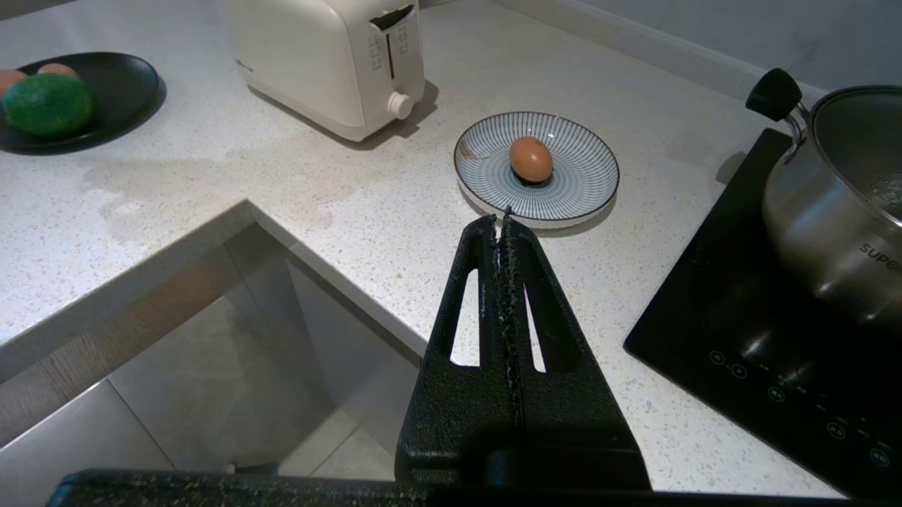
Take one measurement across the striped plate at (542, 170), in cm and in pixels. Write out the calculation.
Real size ~ 18.3 cm
Edge pixels: (457, 142), (614, 194)
Size in the image = sqrt((614 - 457)**2 + (194 - 142)**2) = 165 px
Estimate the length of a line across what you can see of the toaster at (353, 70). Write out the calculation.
Real size ~ 23.5 cm
Edge pixels: (238, 70), (423, 70)
Size in the image = 423 - 238 = 185 px
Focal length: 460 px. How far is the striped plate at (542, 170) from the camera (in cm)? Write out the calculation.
Distance from the camera = focal length * real size / size in the image = 460 * 18.3 / 165 = 51.0 cm
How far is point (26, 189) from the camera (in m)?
0.481
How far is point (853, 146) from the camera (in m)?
0.477
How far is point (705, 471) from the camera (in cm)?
33.4
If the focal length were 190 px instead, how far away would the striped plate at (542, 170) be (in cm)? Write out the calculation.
Distance from the camera = focal length * real size / size in the image = 190 * 18.3 / 165 = 21.1 cm
